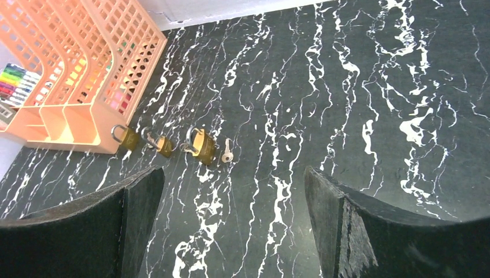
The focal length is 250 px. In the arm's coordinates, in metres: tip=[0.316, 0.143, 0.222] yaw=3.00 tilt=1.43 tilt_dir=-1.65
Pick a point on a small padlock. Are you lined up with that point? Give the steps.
Small padlock: at (164, 145)
Going straight down, the gripper lands at: (299, 234)
Offset right in the picture ≈ -0.212 m
Offset up in the picture ≈ 0.162 m
Picture right, in the arm's axes = (cos(yaw), sin(yaw)) = (cos(3.00), sin(3.00)) = (-0.990, 0.141)
Picture up, in the arm's axes = (-sin(yaw), cos(yaw)) = (-0.141, -0.990)
Move = offset right × picture right + offset up × picture up = -0.212 × (-0.990, 0.141) + 0.162 × (-0.141, -0.990) = (0.187, -0.190) m
Target = tip + move = (0.316, 0.143) + (0.187, -0.190) = (0.503, -0.047) m
Distance to move = √(0.187² + (-0.190)²) = 0.267 m
Lined up (within 0.02 m)? 0.267 ≥ 0.02, so no
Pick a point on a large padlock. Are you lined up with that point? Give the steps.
Large padlock: at (201, 147)
Going straight down, the gripper lands at: (299, 234)
Offset right in the picture ≈ -0.127 m
Offset up in the picture ≈ 0.130 m
Picture right, in the arm's axes = (cos(yaw), sin(yaw)) = (cos(3.00), sin(3.00)) = (-0.990, 0.141)
Picture up, in the arm's axes = (-sin(yaw), cos(yaw)) = (-0.141, -0.990)
Move = offset right × picture right + offset up × picture up = -0.127 × (-0.990, 0.141) + 0.130 × (-0.141, -0.990) = (0.107, -0.147) m
Target = tip + move = (0.316, 0.143) + (0.107, -0.147) = (0.423, -0.004) m
Distance to move = √(0.107² + (-0.147)²) = 0.182 m
Lined up (within 0.02 m)? 0.182 ≥ 0.02, so no
